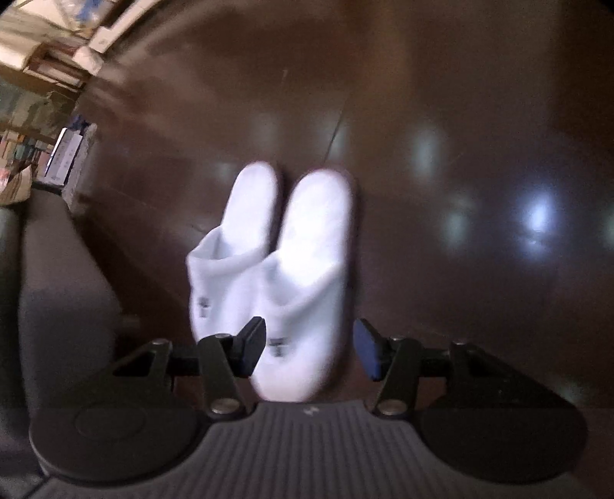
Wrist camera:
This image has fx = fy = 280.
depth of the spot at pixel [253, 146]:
0.48 metres.
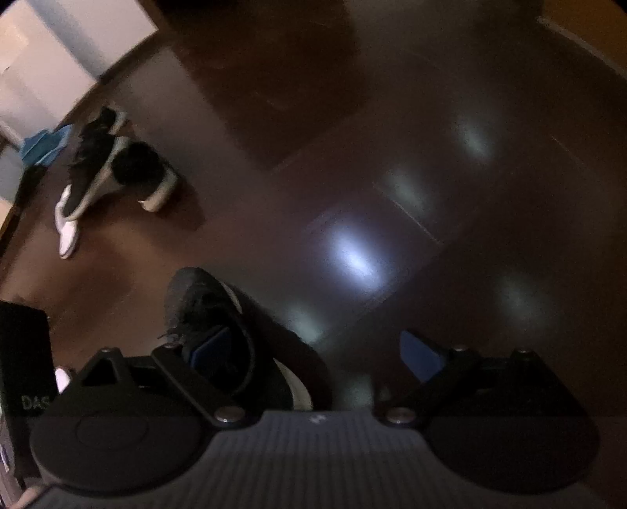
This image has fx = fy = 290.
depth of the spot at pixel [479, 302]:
0.28 metres.
